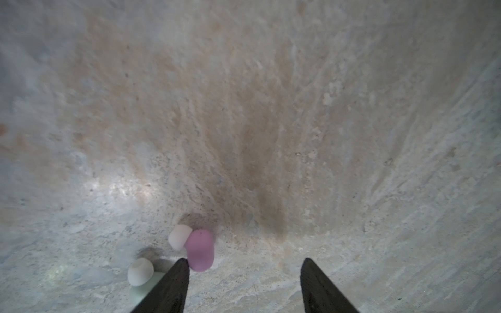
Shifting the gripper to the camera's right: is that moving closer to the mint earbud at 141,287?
no
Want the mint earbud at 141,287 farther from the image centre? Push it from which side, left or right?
right
